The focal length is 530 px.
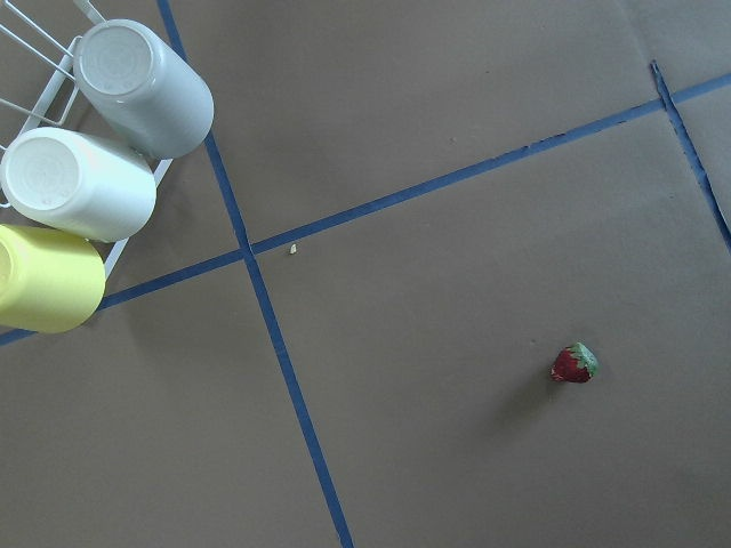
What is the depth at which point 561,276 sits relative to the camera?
1.505ft

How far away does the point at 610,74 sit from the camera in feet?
1.566

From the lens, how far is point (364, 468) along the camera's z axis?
1.456ft

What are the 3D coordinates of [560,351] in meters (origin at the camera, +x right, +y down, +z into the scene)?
(0.165, 0.063, 0.452)

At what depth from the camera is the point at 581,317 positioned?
0.455 metres

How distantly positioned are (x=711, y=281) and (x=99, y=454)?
542 millimetres

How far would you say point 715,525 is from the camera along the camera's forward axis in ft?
1.429

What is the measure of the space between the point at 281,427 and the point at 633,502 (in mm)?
299

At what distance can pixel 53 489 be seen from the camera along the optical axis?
444mm

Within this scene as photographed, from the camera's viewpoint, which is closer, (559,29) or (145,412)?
(145,412)

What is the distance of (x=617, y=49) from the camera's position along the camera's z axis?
48.0 centimetres

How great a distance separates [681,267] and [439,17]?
0.309 meters

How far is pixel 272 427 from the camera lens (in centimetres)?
44.8

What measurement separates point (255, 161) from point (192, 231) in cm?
8.3

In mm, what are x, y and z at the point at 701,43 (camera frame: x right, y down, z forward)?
(305, -212, 480)

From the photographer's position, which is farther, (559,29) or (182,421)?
(559,29)

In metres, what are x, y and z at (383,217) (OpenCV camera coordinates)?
(0.015, -0.052, 0.466)

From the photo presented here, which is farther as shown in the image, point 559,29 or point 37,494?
point 559,29

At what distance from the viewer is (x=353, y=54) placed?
0.481m

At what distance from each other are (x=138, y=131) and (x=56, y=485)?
12.07 inches

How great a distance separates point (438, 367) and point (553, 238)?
5.93 inches
